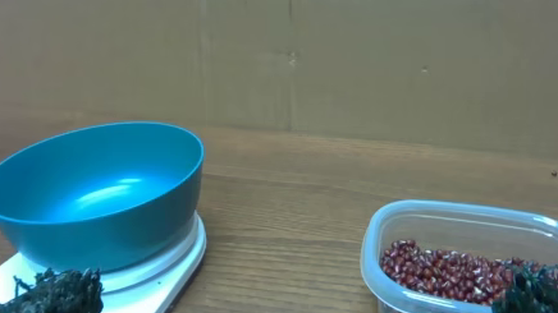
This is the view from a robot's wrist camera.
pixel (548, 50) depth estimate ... 0.503m
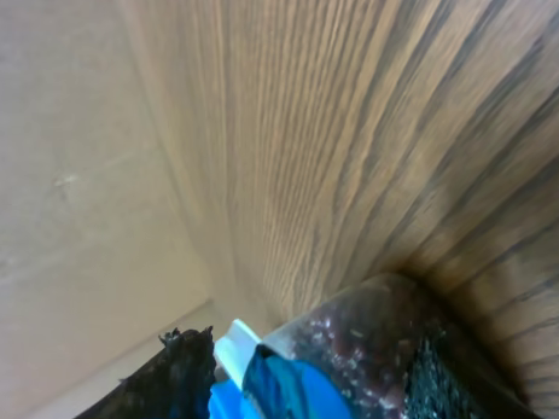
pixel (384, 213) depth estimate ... 0.144m
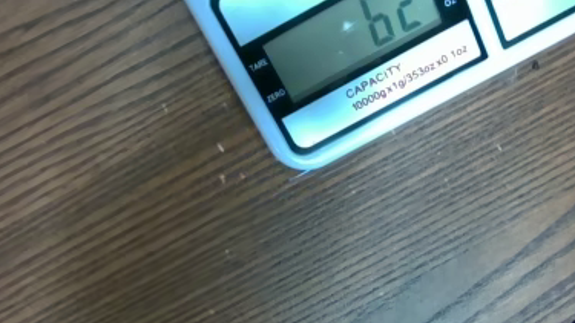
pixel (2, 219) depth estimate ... 0.178m
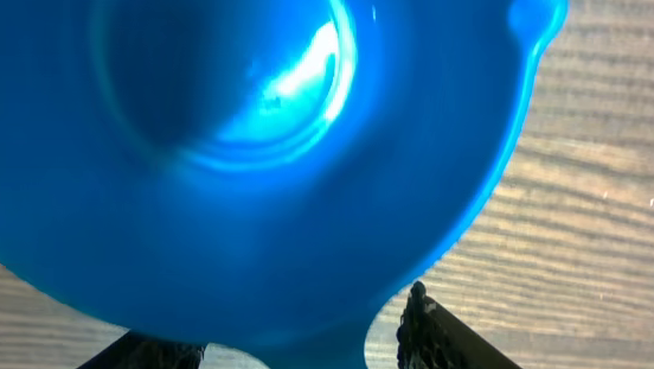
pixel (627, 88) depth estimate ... 0.116m
